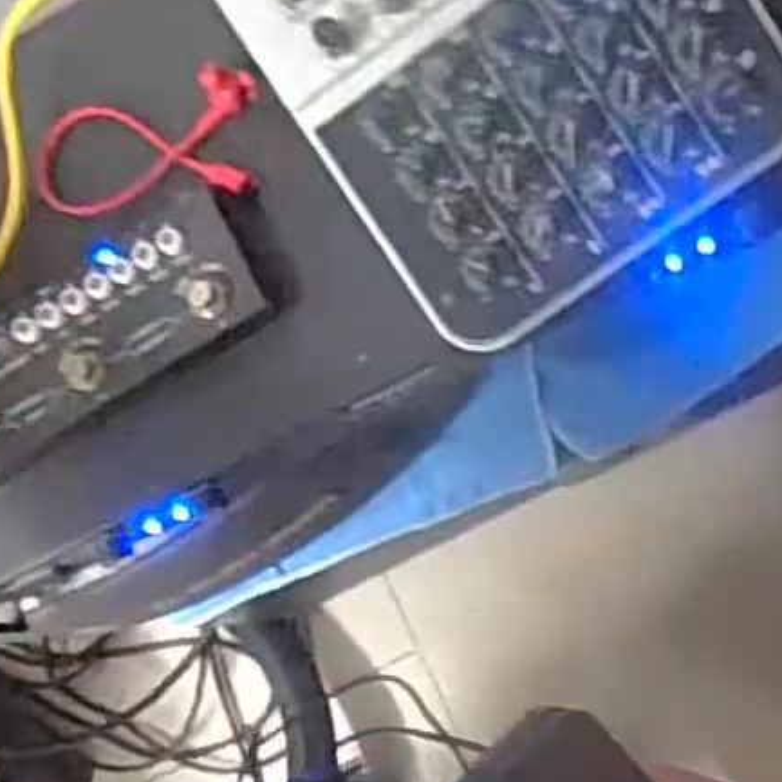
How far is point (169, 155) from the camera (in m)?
0.500
